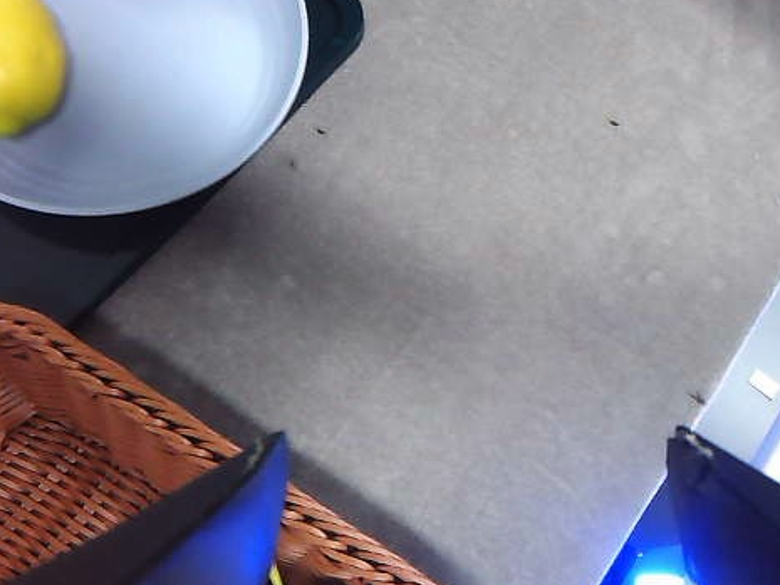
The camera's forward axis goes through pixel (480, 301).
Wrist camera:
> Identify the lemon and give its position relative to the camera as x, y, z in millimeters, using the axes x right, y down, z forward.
(-220, -115, 351)
